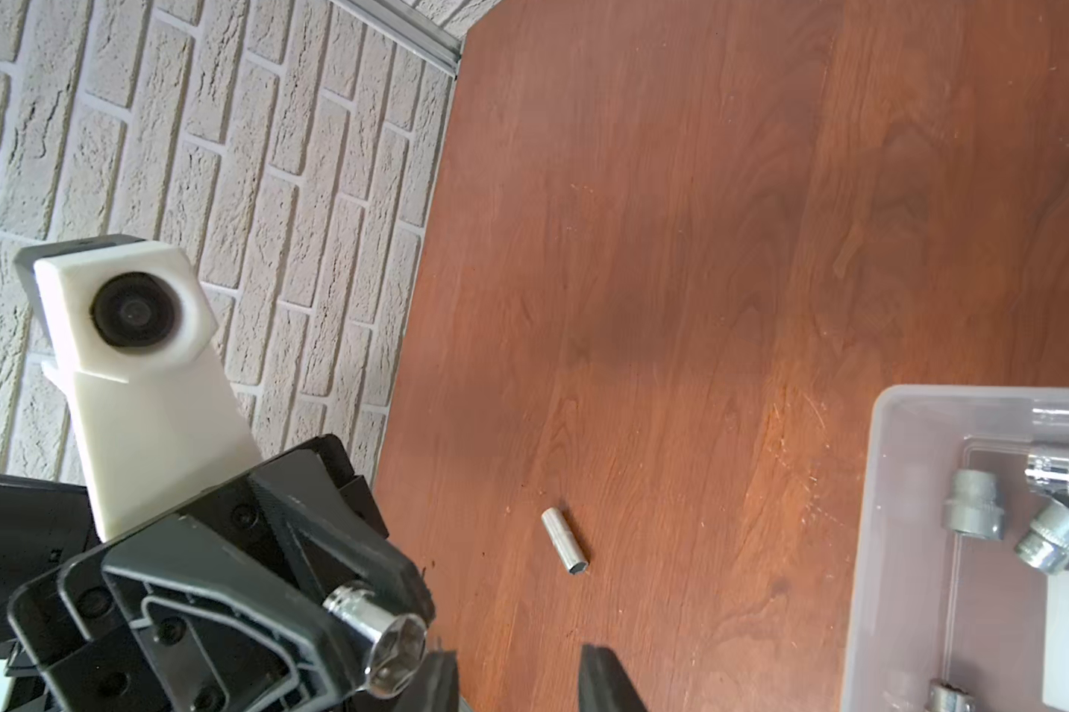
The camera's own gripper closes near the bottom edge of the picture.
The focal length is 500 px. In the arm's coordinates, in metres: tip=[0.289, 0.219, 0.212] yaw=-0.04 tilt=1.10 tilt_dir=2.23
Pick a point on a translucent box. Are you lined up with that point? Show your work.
Translucent box: pixel (861, 575)
Going straight down, the gripper lands at: (893, 613)
Offset right in the picture ≈ 0.013 m, ignoring height (the point only appears left of the landing spot because of the viewpoint)
Offset up in the picture ≈ 0.016 m
Picture right, in the arm's axes = (cos(yaw), sin(yaw)) = (cos(-0.04), sin(-0.04)) = (0.999, -0.040)
Picture up, in the arm's axes = (-sin(yaw), cos(yaw)) = (0.040, 0.999)
Move = offset right × picture right + offset up × picture up = 0.013 × (0.999, -0.040) + 0.016 × (0.040, 0.999) = (0.014, 0.015) m
Target = tip + move = (0.289, 0.219) + (0.014, 0.015) = (0.303, 0.234) m
Distance to move = √(0.014² + 0.015²) = 0.021 m
Lined up (within 0.02 m)? 0.021 ≥ 0.02, so no
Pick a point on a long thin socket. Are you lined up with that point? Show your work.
Long thin socket: pixel (565, 541)
Going straight down, the gripper lands at: (893, 613)
Offset right in the picture ≈ -0.196 m
Offset up in the picture ≈ 0.030 m
Picture right, in the arm's axes = (cos(yaw), sin(yaw)) = (cos(-0.04), sin(-0.04)) = (0.999, -0.040)
Picture up, in the arm's axes = (-sin(yaw), cos(yaw)) = (0.040, 0.999)
Move = offset right × picture right + offset up × picture up = -0.196 × (0.999, -0.040) + 0.030 × (0.040, 0.999) = (-0.195, 0.038) m
Target = tip + move = (0.289, 0.219) + (-0.195, 0.038) = (0.094, 0.257) m
Distance to move = √((-0.195)² + 0.038²) = 0.199 m
Lined up (within 0.02 m)? 0.199 ≥ 0.02, so no
